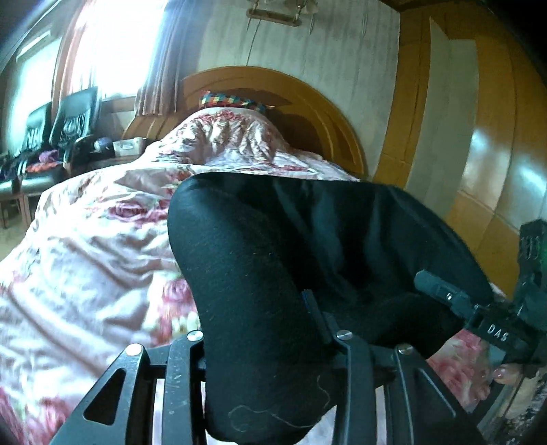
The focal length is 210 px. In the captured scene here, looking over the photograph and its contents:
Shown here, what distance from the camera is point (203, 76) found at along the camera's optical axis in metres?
1.22

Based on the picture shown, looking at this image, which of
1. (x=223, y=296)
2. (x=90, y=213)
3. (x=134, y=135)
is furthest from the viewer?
(x=134, y=135)

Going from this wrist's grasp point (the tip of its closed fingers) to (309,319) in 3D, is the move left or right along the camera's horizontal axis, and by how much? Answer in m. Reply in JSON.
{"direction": "right", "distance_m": 0.018}

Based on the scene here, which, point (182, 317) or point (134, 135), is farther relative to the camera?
point (134, 135)

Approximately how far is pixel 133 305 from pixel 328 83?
203.7 cm

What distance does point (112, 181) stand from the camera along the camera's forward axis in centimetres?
41.3

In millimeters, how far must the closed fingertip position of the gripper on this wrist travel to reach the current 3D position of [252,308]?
50

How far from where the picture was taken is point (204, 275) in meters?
0.10

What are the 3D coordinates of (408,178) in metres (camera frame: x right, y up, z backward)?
(0.993, 0.427, -1.214)

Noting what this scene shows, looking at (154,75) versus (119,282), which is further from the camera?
(154,75)

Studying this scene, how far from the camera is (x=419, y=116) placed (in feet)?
4.19

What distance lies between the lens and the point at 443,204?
122.8 centimetres

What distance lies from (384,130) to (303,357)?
237.7 centimetres

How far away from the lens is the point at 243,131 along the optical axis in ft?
3.80

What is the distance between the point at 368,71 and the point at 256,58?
1091mm

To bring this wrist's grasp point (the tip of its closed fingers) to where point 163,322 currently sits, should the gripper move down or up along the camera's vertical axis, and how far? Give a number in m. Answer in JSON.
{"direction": "down", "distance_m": 0.068}

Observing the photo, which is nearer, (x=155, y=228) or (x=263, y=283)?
(x=263, y=283)

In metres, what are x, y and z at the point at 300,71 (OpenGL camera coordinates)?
(0.270, 1.425, -1.356)

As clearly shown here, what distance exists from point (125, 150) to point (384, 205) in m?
1.76

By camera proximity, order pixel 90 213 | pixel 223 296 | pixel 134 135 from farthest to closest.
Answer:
1. pixel 134 135
2. pixel 90 213
3. pixel 223 296

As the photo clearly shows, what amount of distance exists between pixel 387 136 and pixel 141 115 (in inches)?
90.70

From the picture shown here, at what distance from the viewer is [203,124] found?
3.614 ft

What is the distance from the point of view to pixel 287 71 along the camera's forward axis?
4.408 ft

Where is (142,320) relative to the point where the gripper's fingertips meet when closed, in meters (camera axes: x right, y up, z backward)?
(-0.158, -0.067, -0.083)

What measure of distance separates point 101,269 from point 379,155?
7.787 ft

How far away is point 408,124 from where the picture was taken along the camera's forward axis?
55.98 inches

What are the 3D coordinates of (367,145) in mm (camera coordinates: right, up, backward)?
(1000, 947, -1819)
